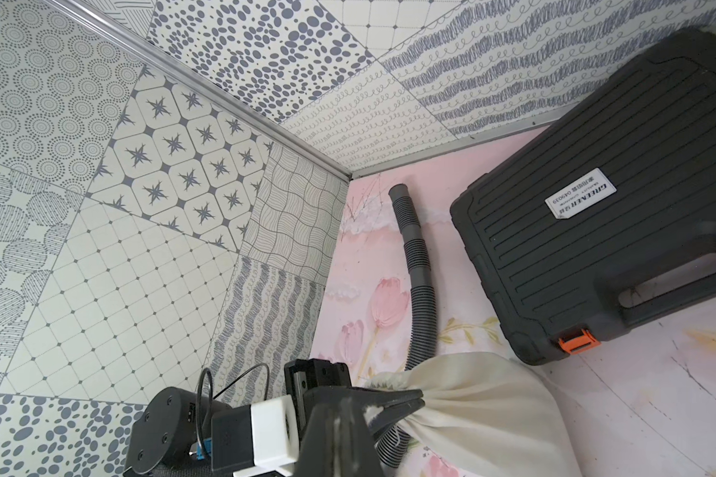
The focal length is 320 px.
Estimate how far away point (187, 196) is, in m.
0.771
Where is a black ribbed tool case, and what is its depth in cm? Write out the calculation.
Position in the image: (657, 179)
Endpoints: (600, 87), (686, 305)
Size in the image = sqrt((686 - 600)**2 + (305 - 87)**2) = 234 px
Real size ~ 28.2 cm
Distance = focal length * real size / size in the image = 320 * 28.2 / 234 = 38.6 cm
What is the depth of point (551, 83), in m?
0.540
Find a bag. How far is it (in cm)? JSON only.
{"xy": [487, 420], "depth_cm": 33.9}
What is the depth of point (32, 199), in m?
0.603
